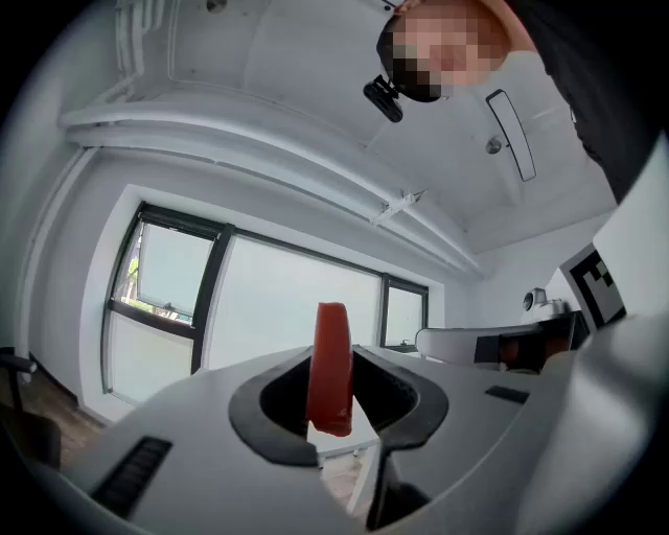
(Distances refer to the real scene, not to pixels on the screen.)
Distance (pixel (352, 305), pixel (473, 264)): 1.7 m
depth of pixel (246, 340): 1.1 m
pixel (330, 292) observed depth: 1.5 m
